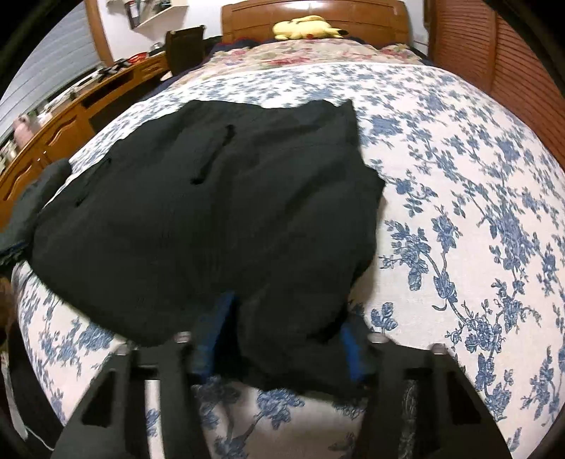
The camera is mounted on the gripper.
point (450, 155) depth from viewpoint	8.2 in.
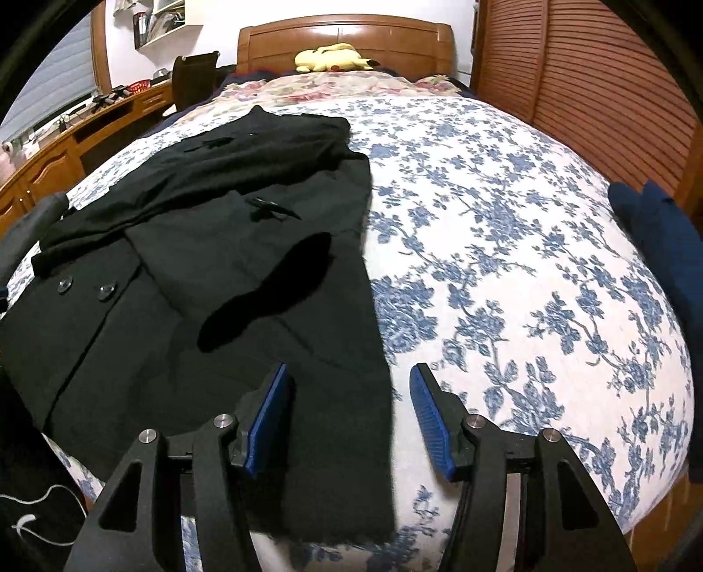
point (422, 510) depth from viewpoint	3.9 in.
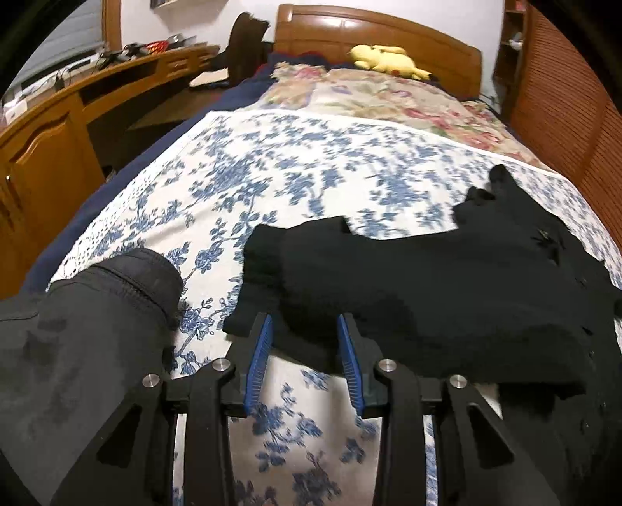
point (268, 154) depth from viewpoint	12.0 in.
